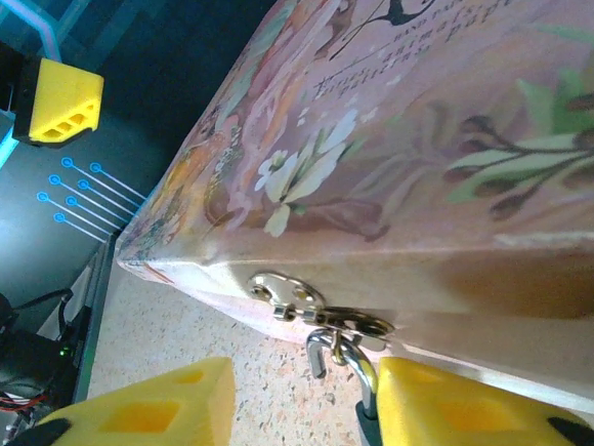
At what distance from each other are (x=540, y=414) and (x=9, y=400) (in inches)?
19.88

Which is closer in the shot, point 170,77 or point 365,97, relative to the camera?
point 365,97

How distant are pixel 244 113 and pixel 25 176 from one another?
2.127 feet

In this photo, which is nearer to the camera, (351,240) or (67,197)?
(351,240)

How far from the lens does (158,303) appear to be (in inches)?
14.19

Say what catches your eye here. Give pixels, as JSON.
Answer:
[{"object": "padlock", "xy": [367, 380]}]

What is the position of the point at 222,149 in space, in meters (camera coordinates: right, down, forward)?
(-0.028, -0.028, 0.151)

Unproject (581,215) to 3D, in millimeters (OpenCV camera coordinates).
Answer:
(27, -1, 38)

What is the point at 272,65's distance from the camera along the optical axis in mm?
166

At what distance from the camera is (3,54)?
0.27m

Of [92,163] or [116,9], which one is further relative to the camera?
[92,163]

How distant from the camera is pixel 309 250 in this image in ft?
0.23

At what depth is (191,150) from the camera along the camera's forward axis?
7.60 inches

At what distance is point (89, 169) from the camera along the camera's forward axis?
676 mm

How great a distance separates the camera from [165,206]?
0.536 feet

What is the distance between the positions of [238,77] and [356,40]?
0.12 metres

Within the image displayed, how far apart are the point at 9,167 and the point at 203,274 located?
2.275 ft

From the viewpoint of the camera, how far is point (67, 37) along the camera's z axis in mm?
600
